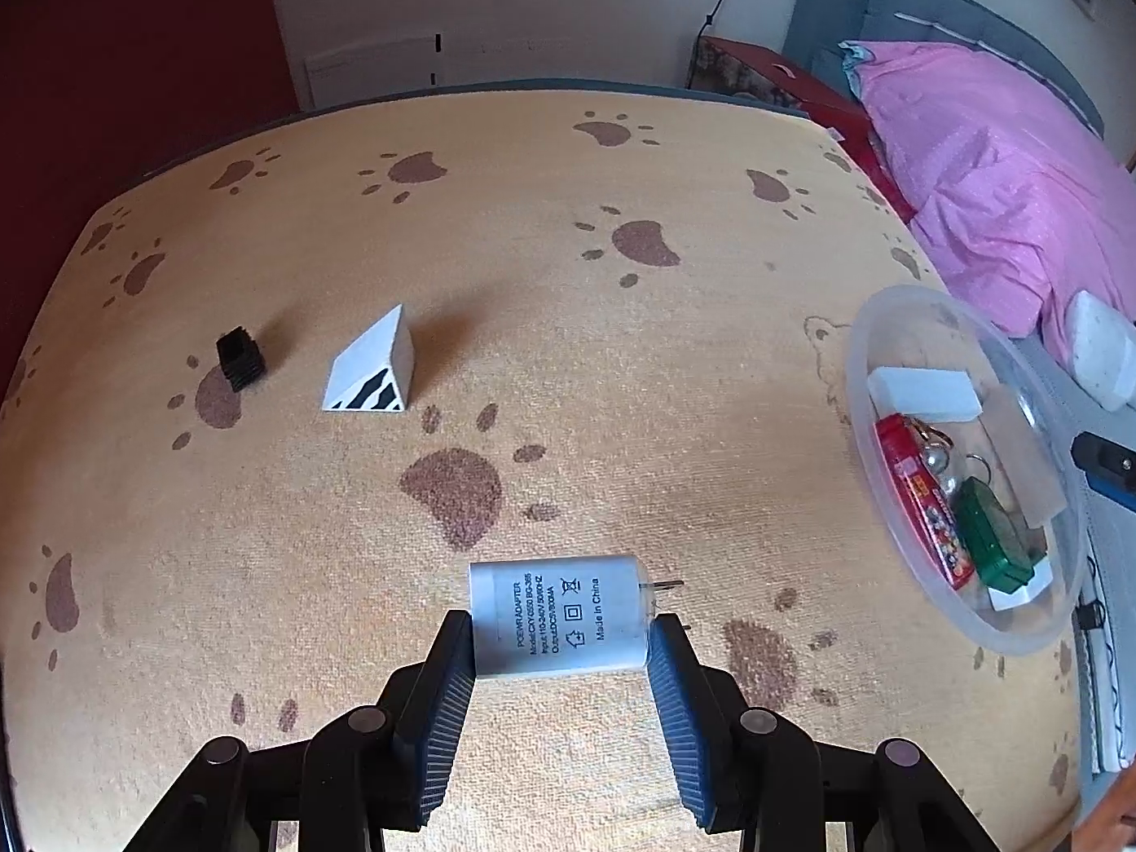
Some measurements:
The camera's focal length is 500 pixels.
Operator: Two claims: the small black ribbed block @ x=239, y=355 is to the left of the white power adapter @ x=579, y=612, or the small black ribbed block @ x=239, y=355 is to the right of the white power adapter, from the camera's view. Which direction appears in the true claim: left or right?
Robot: left
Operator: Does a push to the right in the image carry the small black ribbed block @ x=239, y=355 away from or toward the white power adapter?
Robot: toward
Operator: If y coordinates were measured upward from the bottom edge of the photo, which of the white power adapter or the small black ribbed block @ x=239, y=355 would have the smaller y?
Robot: the white power adapter
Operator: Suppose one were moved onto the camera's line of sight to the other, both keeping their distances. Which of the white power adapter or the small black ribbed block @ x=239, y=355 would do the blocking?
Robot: the white power adapter
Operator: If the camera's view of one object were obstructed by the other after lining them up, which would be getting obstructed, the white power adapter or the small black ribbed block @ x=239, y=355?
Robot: the small black ribbed block
